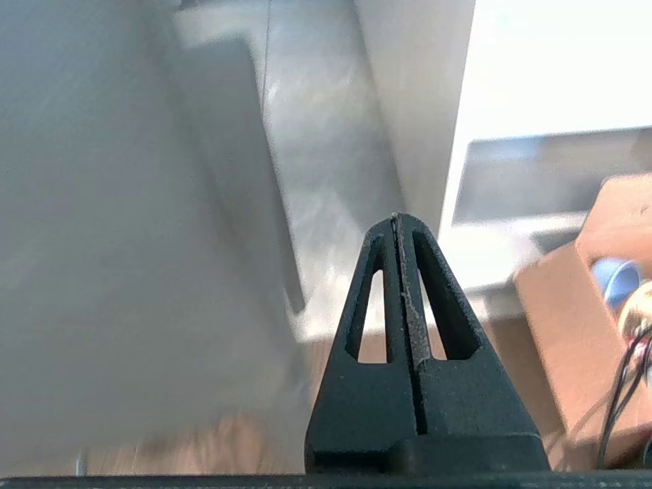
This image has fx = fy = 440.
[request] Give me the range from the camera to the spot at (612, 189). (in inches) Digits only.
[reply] 25.0
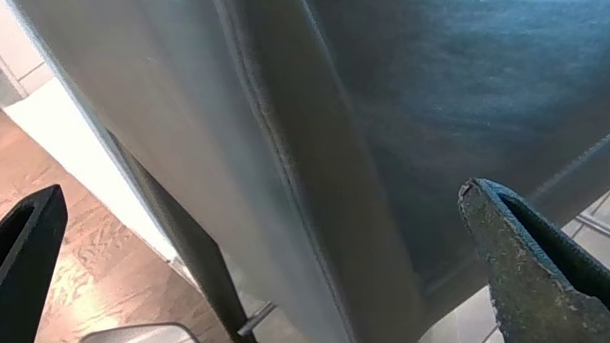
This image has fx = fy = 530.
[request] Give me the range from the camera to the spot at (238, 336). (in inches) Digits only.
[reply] 33.8
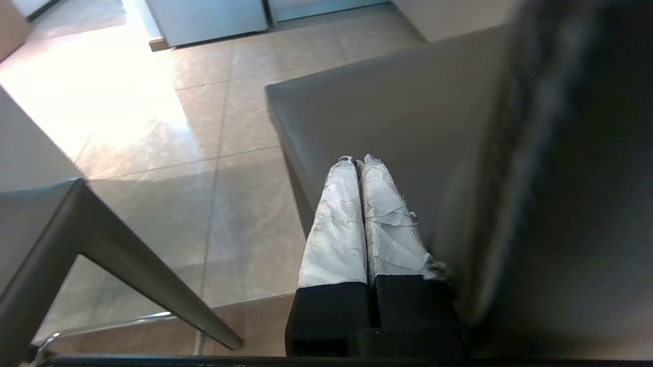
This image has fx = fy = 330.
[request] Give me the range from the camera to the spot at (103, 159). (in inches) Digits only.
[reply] 54.8
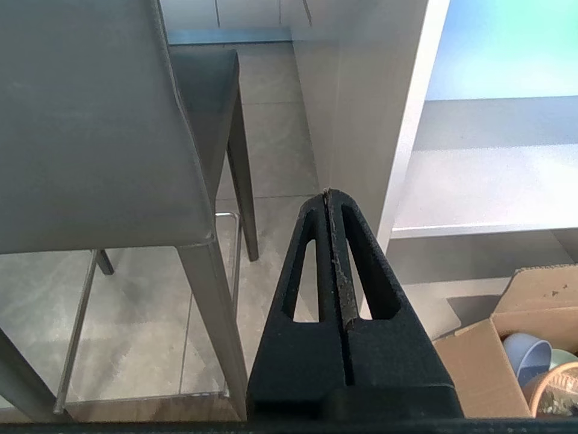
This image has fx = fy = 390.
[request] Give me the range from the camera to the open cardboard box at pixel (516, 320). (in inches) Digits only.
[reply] 27.7
